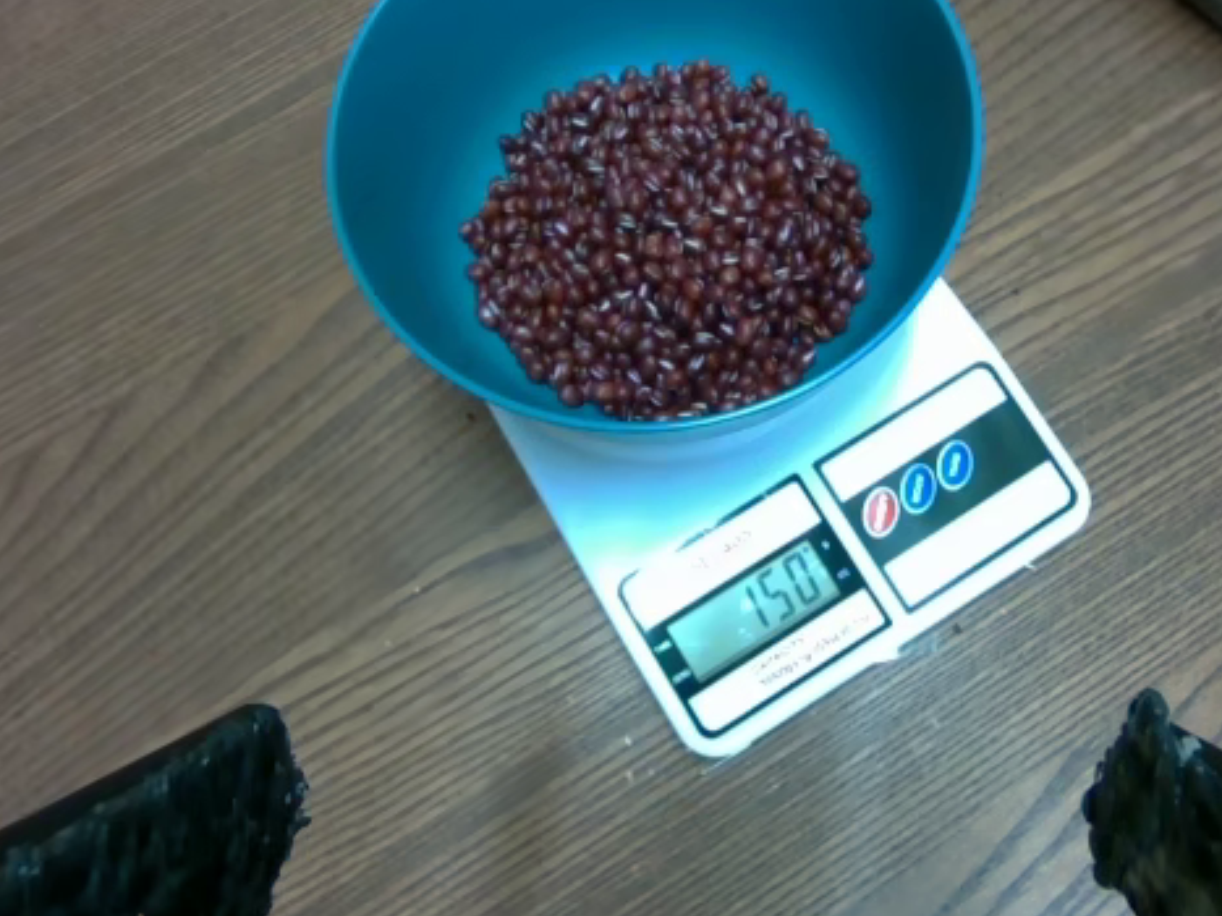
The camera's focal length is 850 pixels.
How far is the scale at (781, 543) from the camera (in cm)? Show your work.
True size ≈ 15.1 cm
Edge pixels: (596, 593), (995, 353)
Size in pixels = √((995 − 596)² + (593 − 353)²) = 466 px
Depth = focal length × true size / size in pixels = 850 × 15.1 / 466 = 27.5 cm
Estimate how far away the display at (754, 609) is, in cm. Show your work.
True size ≈ 5.2 cm
Edge pixels: (682, 653), (825, 567)
Size in pixels = √((825 − 682)² + (653 − 567)²) = 167 px
Depth = focal length × true size / size in pixels = 850 × 5.2 / 167 = 26.5 cm
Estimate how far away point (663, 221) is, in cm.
25.4
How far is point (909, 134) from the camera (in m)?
0.249
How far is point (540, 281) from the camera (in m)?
0.262
